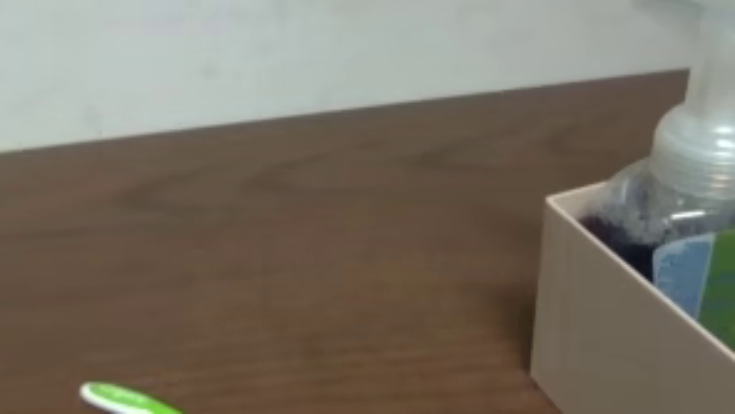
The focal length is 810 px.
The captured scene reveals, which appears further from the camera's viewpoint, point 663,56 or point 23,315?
point 663,56

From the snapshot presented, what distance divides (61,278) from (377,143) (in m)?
0.24

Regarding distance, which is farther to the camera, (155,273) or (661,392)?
(155,273)

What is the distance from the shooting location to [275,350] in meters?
0.39

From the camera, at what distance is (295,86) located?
2.039 feet

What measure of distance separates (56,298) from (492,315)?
231mm

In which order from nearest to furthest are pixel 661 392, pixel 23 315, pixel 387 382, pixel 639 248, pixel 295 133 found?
pixel 661 392
pixel 639 248
pixel 387 382
pixel 23 315
pixel 295 133

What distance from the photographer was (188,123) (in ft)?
2.03

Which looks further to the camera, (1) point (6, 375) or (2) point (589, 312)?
(1) point (6, 375)

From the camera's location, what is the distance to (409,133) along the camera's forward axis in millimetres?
597

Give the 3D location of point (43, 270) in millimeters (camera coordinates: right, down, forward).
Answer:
(-184, 36, 453)

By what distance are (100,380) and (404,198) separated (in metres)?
0.22

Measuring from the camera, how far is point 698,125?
275 mm

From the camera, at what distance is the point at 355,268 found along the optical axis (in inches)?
17.49

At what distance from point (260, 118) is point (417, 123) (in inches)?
4.80

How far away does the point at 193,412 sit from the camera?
350mm

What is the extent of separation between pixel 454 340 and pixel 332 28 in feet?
0.99

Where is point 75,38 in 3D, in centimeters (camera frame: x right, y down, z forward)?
(-20.7, -11.9, 56.8)

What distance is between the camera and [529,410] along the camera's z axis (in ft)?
1.13

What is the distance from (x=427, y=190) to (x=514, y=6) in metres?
0.20

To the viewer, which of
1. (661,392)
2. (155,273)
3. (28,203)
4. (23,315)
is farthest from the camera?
(28,203)

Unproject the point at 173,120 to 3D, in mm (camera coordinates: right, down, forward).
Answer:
(-148, -65, 614)

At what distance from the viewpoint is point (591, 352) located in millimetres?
305
